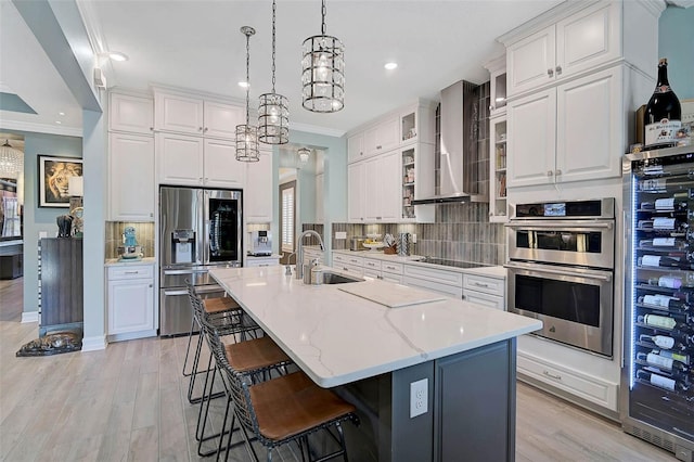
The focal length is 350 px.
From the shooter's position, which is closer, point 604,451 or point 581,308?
point 604,451

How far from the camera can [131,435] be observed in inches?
86.7

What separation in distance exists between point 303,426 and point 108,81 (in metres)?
4.06

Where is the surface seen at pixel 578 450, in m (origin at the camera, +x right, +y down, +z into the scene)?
(1.34, 1.27, 2.04)

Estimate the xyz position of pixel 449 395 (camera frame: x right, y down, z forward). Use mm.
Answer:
(390, 625, 1340)

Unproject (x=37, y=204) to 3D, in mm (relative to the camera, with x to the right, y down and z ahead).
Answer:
(-4254, -365, 4836)

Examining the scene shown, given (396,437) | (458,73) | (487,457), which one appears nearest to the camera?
(396,437)

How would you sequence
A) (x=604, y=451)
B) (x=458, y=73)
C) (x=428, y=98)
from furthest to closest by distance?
(x=428, y=98) > (x=458, y=73) > (x=604, y=451)

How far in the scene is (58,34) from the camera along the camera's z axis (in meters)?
2.06

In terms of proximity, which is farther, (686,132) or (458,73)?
(458,73)

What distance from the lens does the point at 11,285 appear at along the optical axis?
713cm

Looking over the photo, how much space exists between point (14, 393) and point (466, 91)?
16.0 ft

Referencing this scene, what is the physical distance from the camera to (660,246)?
6.83 feet

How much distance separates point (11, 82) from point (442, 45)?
13.5ft

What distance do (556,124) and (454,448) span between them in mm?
2341

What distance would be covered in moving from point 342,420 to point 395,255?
11.9 feet

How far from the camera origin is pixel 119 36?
9.61ft

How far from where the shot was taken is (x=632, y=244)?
2.18 meters

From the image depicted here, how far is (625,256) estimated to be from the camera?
2.21 metres

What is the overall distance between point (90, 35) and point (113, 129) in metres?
1.44

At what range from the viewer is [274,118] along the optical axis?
8.18 ft

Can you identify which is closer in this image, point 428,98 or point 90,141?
point 90,141

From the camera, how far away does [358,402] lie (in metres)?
1.47
